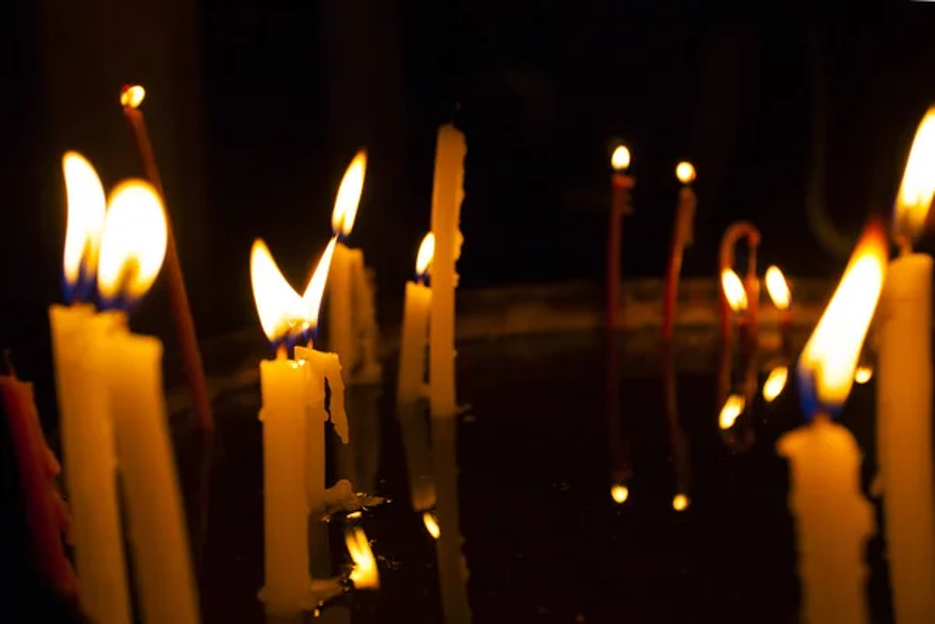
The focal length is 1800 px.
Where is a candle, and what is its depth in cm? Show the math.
Location: (444, 267)
Opposite edges: (441, 417), (448, 124)
Size in pixels = sqrt((448 - 441)**2 + (417 - 124)**2) = 293 px
Real size ~ 10.1 cm
Distance = focal length * real size / size in pixels = 1800 * 10.1 / 293 = 62.0 cm
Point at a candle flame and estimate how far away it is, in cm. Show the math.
Location: (843, 328)
Opposite edges: (811, 415), (879, 223)
Size in pixels = sqrt((879 - 811)**2 + (415 - 223)**2) = 204 px
Real size ~ 4.4 cm
Distance = focal length * real size / size in pixels = 1800 * 4.4 / 204 = 38.8 cm
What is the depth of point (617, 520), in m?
0.520
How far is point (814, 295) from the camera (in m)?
0.808
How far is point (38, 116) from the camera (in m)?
0.830
